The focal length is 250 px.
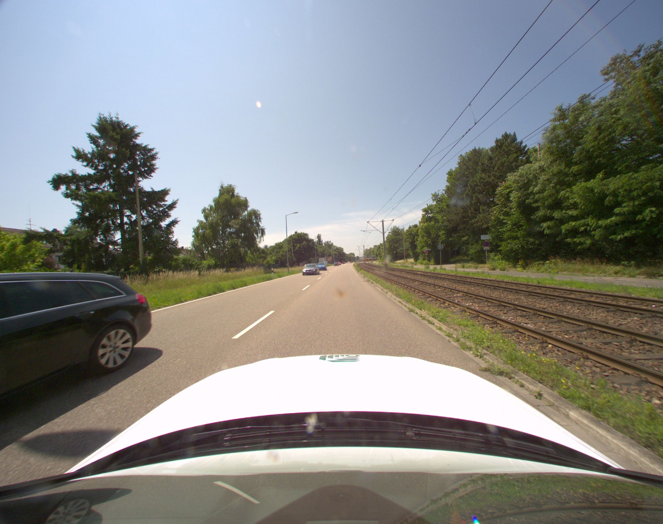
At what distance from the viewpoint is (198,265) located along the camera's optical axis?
32549 mm

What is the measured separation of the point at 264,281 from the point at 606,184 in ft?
76.3

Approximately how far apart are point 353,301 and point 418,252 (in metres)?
53.6

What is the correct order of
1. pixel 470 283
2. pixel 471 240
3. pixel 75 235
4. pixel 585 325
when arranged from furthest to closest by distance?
pixel 471 240
pixel 75 235
pixel 470 283
pixel 585 325

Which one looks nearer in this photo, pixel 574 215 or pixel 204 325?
pixel 204 325

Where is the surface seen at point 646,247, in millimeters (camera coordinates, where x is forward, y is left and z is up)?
(13799, -17267, 705)

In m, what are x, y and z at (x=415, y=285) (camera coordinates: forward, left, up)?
(14.79, -4.71, -1.45)

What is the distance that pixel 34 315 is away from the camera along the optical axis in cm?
260

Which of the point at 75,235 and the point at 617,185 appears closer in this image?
the point at 617,185

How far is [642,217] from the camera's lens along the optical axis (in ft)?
44.4

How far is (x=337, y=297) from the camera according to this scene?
411 inches

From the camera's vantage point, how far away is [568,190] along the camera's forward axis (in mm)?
16543

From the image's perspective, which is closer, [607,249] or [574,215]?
[607,249]

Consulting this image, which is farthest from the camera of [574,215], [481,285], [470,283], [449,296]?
[574,215]

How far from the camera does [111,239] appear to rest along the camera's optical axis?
2391 centimetres

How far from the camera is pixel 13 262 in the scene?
22.0m

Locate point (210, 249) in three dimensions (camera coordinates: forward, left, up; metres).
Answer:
(42.00, 21.19, 1.93)

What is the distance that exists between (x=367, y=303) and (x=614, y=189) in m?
16.0

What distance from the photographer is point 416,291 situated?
11.6m

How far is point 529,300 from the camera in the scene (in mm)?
8056

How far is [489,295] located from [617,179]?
12337mm

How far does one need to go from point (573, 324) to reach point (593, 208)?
15930 mm

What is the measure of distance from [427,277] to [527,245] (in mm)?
11049
